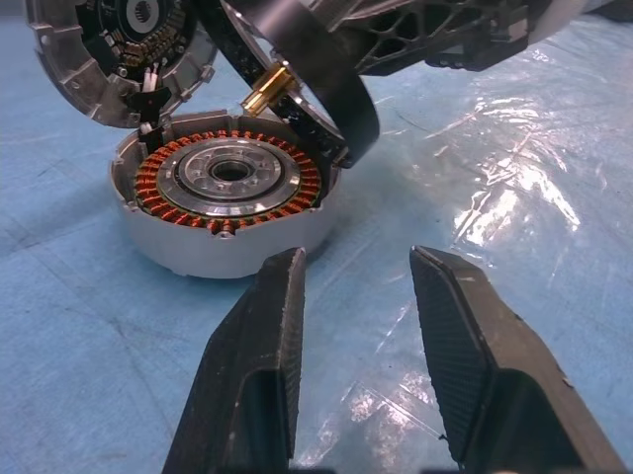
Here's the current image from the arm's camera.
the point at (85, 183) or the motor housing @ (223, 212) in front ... The motor housing @ (223, 212)
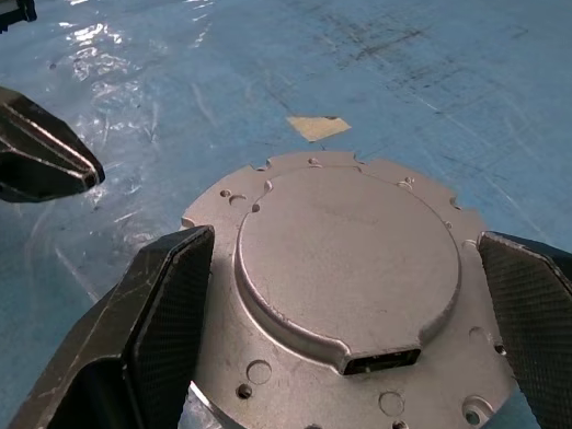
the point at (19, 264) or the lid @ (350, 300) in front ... The lid @ (350, 300)
